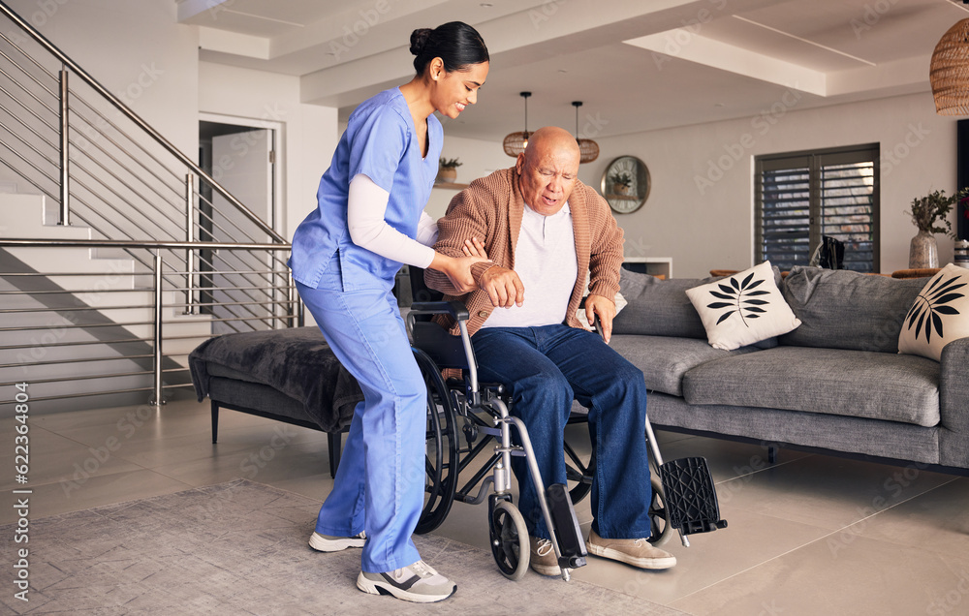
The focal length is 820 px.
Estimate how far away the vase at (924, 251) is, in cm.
468.0
